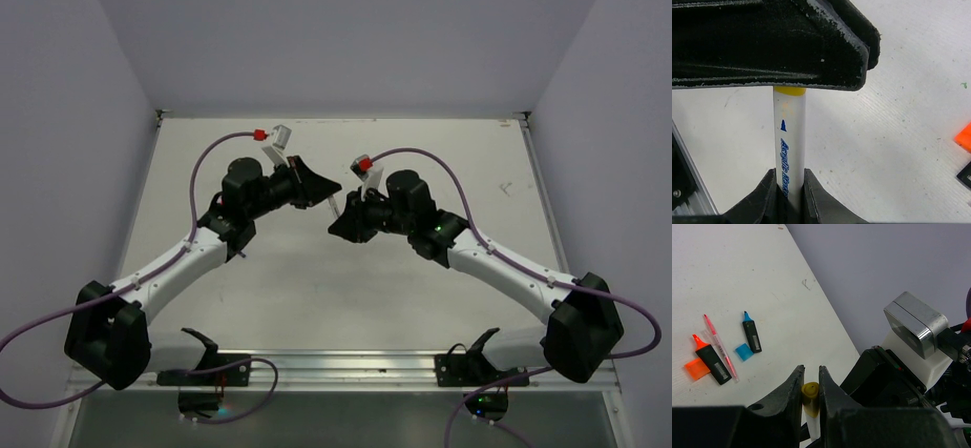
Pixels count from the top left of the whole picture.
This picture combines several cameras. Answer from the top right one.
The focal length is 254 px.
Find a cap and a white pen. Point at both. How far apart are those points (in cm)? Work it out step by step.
Cap: at (789, 92), depth ≈ 9.0 cm
White pen: at (789, 133), depth ≈ 9.9 cm
Offset in the image plane ≈ 1.5 cm
Depth offset = 9.9 − 9.0 = 0.9 cm
Total distance = √(offset in the image plane² + depth offset²) = √(1.5² + 0.9²) = 1.7 cm
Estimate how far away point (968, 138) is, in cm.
26.7
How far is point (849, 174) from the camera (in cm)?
32.6
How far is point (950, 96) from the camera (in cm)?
29.2
